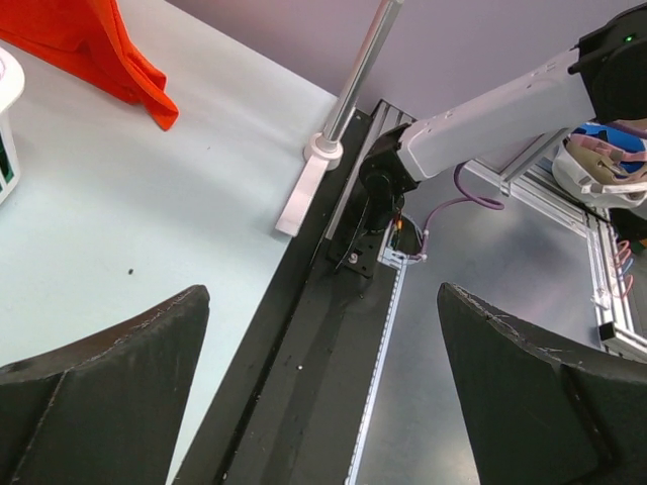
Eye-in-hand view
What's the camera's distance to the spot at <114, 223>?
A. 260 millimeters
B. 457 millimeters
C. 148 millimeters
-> B
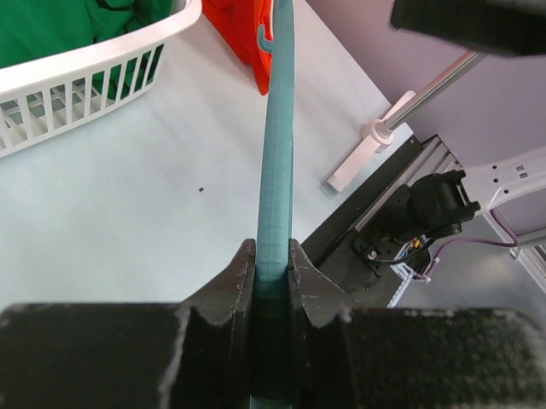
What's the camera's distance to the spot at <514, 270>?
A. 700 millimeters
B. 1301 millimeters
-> A
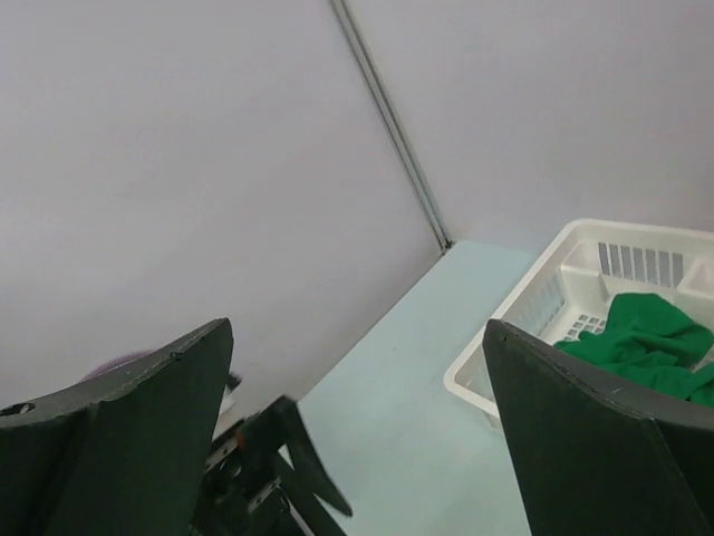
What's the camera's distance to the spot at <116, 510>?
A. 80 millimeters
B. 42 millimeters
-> A
